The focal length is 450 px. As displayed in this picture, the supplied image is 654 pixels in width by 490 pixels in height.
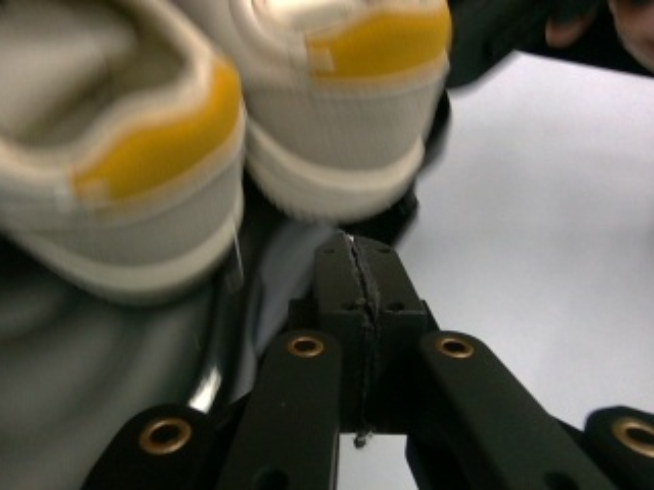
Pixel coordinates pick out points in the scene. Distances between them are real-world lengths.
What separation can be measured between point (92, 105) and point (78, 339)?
0.07m

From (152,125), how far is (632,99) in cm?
42.3

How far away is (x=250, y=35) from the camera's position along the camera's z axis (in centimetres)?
11.7

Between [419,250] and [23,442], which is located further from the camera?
[419,250]

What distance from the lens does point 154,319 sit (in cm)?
13.6

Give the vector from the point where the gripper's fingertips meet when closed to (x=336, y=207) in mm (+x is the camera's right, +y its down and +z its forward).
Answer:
(-3, -20, 32)

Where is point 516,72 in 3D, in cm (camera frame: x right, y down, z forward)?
(17.3, -15.8, 41.0)

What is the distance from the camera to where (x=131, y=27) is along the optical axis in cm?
11.7

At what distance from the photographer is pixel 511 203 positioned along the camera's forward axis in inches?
12.09

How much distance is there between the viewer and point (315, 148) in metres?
0.14

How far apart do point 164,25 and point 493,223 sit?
241mm

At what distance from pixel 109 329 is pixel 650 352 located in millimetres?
261

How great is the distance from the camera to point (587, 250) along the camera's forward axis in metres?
0.28

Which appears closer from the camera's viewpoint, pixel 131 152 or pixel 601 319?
pixel 131 152

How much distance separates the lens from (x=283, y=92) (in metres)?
0.12

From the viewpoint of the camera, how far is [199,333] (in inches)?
5.44

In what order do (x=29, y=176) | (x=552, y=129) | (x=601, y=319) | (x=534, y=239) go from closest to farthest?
(x=29, y=176), (x=601, y=319), (x=534, y=239), (x=552, y=129)

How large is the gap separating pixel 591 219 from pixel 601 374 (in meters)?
0.11

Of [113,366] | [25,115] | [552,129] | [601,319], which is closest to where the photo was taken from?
[25,115]

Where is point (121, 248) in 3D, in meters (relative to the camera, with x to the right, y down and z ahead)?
(-0.051, 0.001, 0.108)

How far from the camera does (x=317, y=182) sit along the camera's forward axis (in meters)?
0.14

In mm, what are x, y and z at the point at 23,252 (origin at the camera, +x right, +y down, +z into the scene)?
(-90, 2, 128)

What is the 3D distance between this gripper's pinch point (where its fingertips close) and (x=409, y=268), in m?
0.17

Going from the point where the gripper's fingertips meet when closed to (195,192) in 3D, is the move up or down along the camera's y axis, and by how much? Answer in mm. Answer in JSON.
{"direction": "up", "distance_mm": 20}

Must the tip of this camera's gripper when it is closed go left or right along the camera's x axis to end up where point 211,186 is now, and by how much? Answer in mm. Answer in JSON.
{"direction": "left", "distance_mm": 34}

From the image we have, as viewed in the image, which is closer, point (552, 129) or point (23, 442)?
point (23, 442)

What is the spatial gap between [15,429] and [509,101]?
0.40 meters
